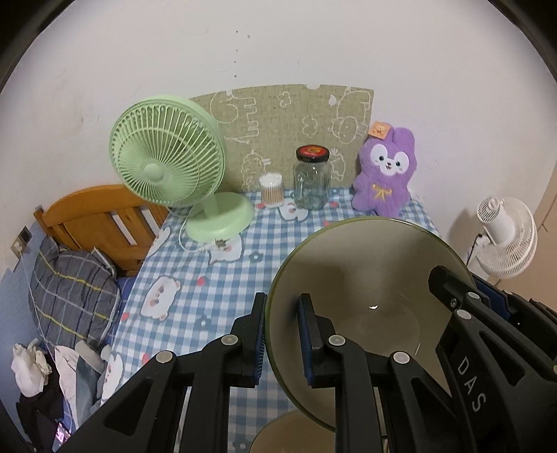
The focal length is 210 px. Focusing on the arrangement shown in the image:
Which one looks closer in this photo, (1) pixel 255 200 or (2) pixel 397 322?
(2) pixel 397 322

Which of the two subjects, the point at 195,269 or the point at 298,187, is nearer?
the point at 195,269

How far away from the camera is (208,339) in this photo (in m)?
0.31

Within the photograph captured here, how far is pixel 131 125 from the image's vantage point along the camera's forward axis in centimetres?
21.6

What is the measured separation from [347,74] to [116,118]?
57.8 cm

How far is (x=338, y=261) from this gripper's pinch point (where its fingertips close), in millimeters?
44

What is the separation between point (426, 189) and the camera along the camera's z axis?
1.753 ft

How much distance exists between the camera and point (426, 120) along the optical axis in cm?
38.2

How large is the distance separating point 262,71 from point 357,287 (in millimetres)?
447

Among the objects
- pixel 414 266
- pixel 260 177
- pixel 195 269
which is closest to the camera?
pixel 414 266

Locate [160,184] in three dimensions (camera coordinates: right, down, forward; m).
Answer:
(-0.191, -0.093, 0.293)

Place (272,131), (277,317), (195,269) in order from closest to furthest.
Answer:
(277,317), (195,269), (272,131)

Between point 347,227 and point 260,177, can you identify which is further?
point 260,177

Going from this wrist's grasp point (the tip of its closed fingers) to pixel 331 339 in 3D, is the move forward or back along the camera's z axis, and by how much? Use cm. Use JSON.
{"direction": "back", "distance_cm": 5.3}

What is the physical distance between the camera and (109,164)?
46.0 cm

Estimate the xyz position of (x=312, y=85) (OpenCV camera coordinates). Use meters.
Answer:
(0.068, -0.336, 0.362)

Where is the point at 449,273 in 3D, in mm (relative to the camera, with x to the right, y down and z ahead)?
(103, 18, 101)

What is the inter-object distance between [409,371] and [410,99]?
55.4cm

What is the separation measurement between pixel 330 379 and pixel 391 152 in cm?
46.6

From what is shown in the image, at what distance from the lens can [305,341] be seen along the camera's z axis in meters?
0.09

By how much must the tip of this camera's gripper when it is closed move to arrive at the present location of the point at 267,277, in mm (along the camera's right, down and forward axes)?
(-23, 26, 254)

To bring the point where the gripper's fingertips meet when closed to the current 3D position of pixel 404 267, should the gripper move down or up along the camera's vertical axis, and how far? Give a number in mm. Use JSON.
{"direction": "up", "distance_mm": 18}

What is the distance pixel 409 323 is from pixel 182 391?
0.508ft

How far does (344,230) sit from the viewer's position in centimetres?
12.9

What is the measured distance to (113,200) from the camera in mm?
534

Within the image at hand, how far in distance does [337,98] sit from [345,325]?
0.45 meters

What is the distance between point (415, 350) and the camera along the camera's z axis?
12.9cm
